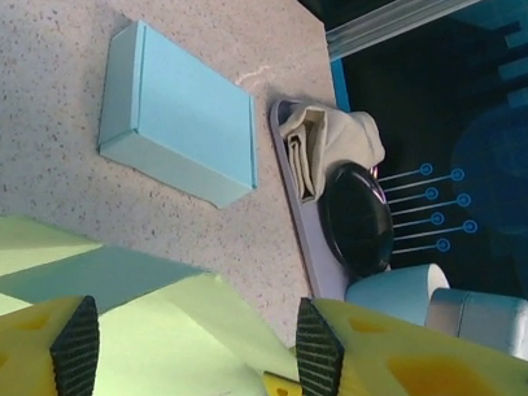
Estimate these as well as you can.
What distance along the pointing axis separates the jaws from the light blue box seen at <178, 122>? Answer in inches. 11.8 inches from the fingertips.
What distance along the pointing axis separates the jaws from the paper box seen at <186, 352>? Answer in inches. 3.2 inches from the fingertips.
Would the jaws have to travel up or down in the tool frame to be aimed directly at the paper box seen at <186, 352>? It's down.
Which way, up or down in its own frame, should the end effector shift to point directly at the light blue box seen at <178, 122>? Move down.
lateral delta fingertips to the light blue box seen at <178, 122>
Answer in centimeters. Estimate: 1.7 centimeters to the left.
